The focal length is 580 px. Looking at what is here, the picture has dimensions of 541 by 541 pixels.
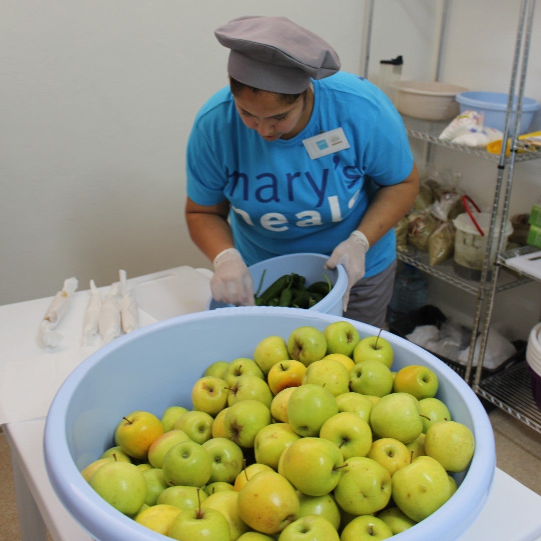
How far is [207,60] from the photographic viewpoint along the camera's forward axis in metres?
2.20

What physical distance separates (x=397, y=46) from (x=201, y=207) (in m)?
1.63

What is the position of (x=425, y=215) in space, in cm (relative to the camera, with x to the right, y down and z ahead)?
(66, -23, 247)

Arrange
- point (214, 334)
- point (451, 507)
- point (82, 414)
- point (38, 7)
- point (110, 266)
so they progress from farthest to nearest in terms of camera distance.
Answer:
point (110, 266)
point (38, 7)
point (214, 334)
point (82, 414)
point (451, 507)

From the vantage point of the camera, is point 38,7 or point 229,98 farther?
point 38,7

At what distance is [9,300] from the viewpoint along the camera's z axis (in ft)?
6.95

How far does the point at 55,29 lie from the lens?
1883 millimetres

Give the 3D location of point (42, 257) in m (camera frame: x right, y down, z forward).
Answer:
(-0.84, -0.05, 2.13)

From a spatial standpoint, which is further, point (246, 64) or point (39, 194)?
point (39, 194)

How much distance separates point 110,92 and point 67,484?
5.61 ft

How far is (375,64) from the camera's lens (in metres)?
2.61

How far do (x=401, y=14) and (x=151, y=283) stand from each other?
71.6 inches

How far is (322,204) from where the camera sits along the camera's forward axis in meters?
1.32

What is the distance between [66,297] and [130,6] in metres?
1.15

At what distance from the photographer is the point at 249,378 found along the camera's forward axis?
85 centimetres

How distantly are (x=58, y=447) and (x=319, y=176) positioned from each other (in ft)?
2.75

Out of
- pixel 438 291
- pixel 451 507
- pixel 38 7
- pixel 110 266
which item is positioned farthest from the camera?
pixel 438 291

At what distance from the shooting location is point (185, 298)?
4.65ft

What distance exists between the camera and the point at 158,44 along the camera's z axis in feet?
6.81

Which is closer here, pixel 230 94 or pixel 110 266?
pixel 230 94

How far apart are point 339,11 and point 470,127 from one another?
79cm

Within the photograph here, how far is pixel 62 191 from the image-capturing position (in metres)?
2.08

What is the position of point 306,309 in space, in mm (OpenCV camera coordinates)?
(60, 66, 966)
